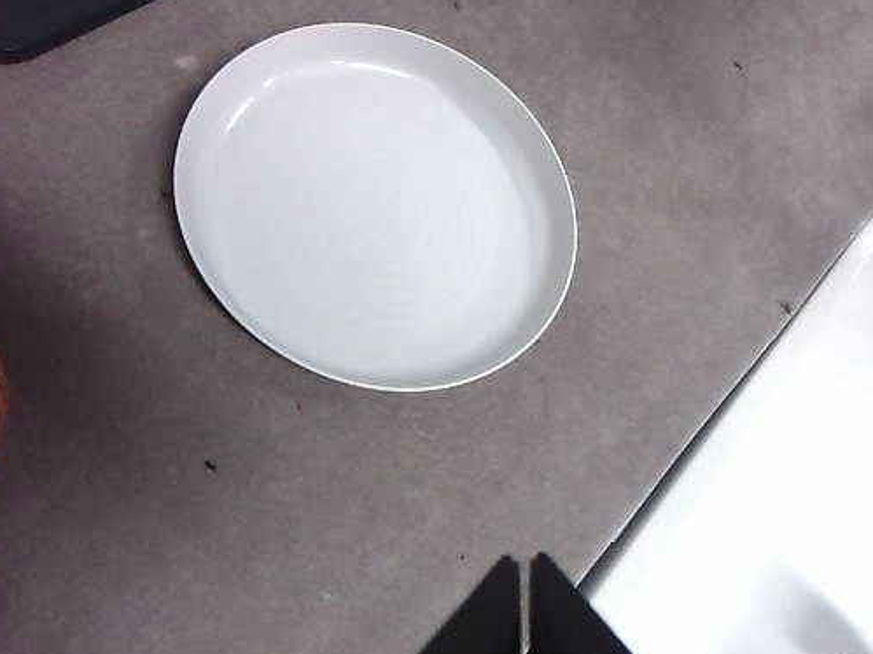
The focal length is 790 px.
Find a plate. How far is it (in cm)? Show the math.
Pixel: (375, 201)
Endpoints: (189, 113), (563, 300)
Size in pixels = √((563 − 189)² + (300 − 113)²) = 418 px
Real size ≈ 18.8 cm
Depth = focal length × real size ÷ size in pixels = 790 × 18.8 ÷ 418 = 35.5 cm
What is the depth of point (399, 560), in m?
0.344
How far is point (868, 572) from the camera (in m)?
0.429
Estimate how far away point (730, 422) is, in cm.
42.6
